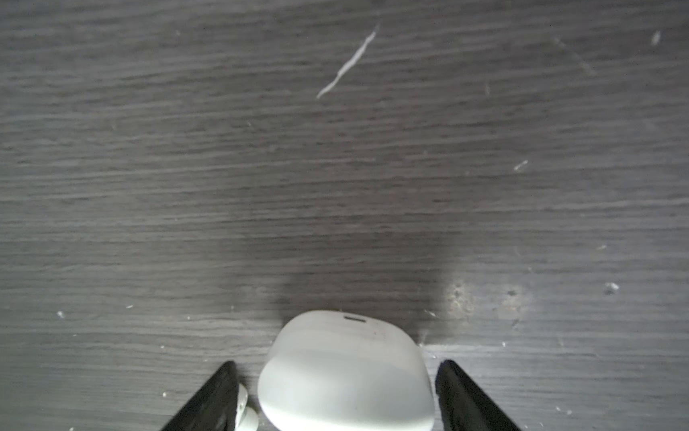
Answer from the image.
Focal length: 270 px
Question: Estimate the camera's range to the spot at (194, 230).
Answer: 103 mm

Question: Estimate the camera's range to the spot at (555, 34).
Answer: 77 mm

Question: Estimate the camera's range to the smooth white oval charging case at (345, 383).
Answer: 84 mm

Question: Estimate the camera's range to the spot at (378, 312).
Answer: 105 mm

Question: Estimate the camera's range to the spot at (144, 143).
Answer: 95 mm

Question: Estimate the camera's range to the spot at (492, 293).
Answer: 99 mm

